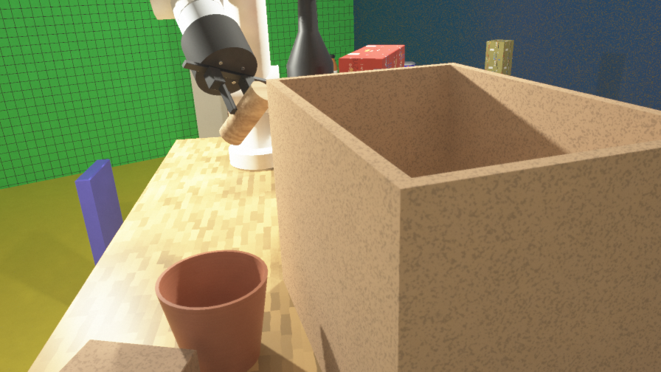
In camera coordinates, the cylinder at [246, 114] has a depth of 58.9 centimeters.
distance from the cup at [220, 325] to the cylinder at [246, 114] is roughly 28.3 centimeters
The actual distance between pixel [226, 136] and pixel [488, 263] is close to 44.0 centimeters.
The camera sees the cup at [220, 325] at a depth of 38.1 centimeters.
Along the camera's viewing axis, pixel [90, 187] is 173.5 centimeters out.
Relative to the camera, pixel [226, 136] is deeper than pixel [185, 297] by 17.1 centimeters.
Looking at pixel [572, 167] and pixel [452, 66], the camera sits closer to pixel [572, 167].
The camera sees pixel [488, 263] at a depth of 23.3 centimeters.
